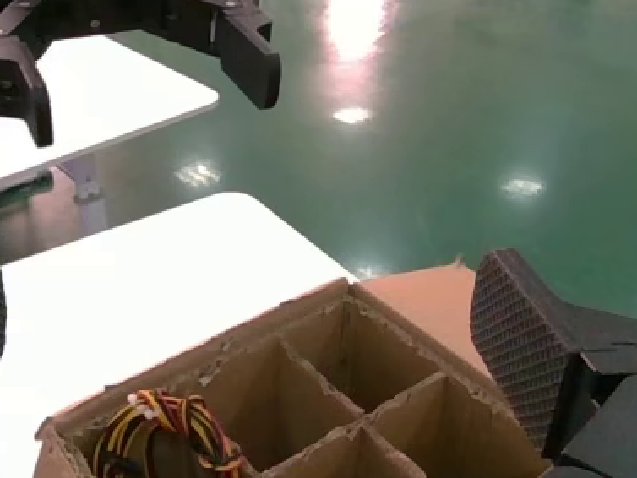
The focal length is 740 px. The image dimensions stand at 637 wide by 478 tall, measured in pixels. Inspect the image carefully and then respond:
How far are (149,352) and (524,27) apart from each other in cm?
347.6

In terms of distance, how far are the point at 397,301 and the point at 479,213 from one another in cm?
197.8

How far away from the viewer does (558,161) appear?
109.96 inches

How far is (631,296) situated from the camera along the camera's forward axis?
2.186 m

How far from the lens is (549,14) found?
4.087m

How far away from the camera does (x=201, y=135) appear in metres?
2.895

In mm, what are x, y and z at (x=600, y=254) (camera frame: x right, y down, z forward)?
(810, 44, 2340)

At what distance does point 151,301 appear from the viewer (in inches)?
38.47

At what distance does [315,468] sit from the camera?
47.3 centimetres

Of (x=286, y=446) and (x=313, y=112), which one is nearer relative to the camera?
(x=286, y=446)

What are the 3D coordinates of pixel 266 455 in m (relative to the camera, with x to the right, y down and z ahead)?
(-0.044, 0.174, 0.596)

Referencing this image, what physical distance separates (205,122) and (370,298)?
2.521 metres

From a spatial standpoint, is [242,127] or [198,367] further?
[242,127]

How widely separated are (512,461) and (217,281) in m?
0.586

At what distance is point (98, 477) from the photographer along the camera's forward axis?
453 mm

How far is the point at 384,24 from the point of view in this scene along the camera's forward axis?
3.944 metres

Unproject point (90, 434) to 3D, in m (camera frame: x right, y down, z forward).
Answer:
(-0.148, 0.128, 0.462)

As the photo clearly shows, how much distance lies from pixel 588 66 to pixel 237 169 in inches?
69.86

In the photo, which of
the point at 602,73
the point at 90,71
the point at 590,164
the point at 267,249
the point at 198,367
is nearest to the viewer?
the point at 198,367

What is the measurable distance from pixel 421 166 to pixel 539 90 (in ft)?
2.881

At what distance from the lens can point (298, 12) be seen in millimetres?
4071

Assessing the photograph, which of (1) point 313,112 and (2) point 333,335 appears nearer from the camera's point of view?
(2) point 333,335

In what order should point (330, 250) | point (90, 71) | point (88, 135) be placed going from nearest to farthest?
point (88, 135)
point (90, 71)
point (330, 250)
